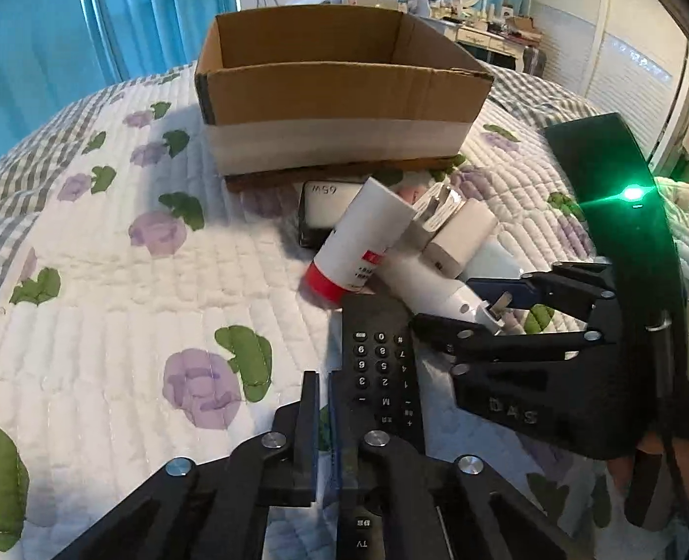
Prompt: What's the distance to the surface at 224,281 from the camera position?
Response: Looking through the camera, the surface at 224,281 is about 18.1 centimeters away.

Prompt: Point to the dark power bank, then give the depth in cm. It may not be in the frame, in which case answer "null".
Response: 327,207, 20.0 centimeters

Prompt: How far away from the viewer does the surface at 423,303 sit?
Response: The surface at 423,303 is at a depth of 17.8 centimeters.

Prompt: At which pixel can you see the quilted floral bedspread, and how far away, in cm? It may not be in the frame, in which case answer "null".
Response: 109,286, 14.2 centimeters

Prompt: Find a black TV remote. Give the pixel, then the depth in cm. It may not be in the frame, in which case answer "null".
Response: 381,380, 14.3 centimeters

